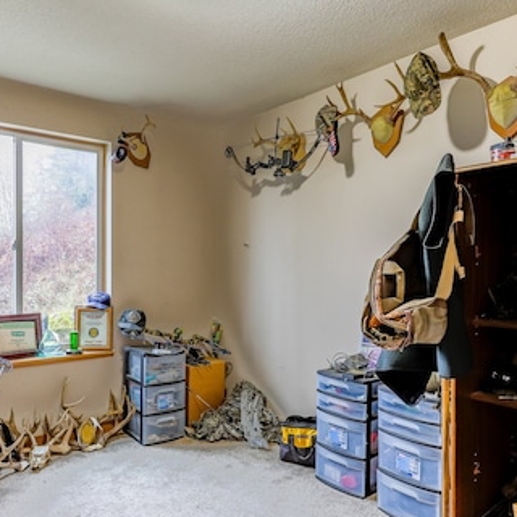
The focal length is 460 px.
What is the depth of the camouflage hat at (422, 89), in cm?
259.8
